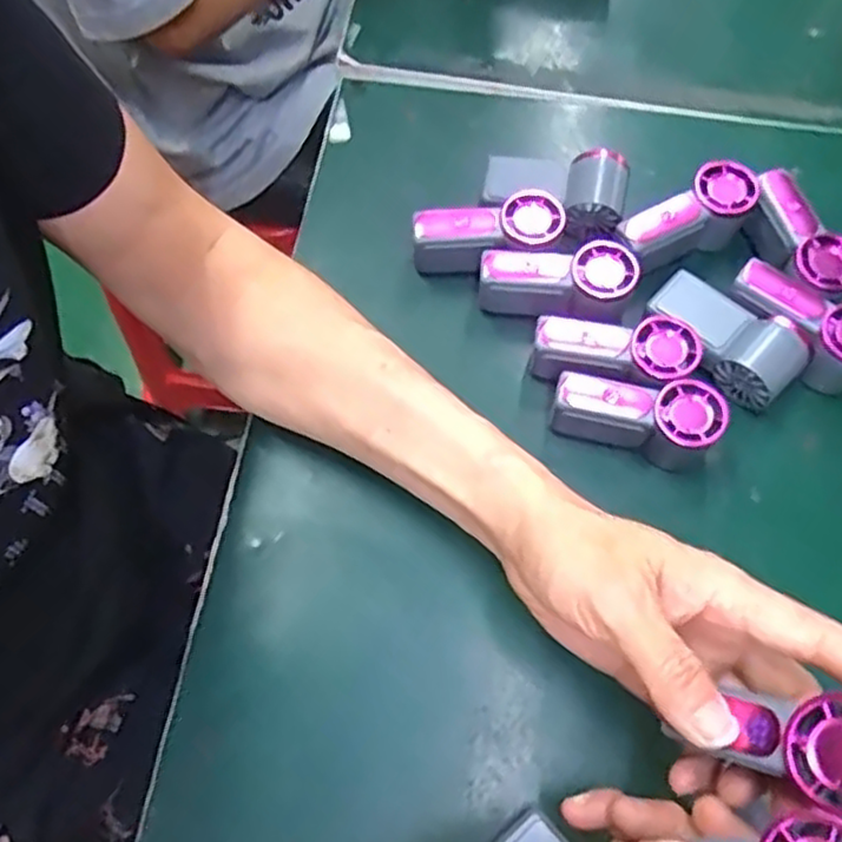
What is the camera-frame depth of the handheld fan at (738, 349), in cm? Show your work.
Opposite edges: (671, 276), (785, 389)
Real size across the line of sight ≈ 9.8 cm
Size in pixels = √((785 - 671)² + (389 - 276)²) = 161 px
Focal length ≈ 780 px
Depth = focal length × real size / size in pixels = 780 × 9.8 / 161 = 47.5 cm
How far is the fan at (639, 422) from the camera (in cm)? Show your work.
Opposite edges: (550, 415), (729, 425)
Real size across the line of sight ≈ 10.4 cm
Size in pixels = √((729 - 550)² + (425 - 415)²) = 179 px
Depth = focal length × real size / size in pixels = 780 × 10.4 / 179 = 45.3 cm
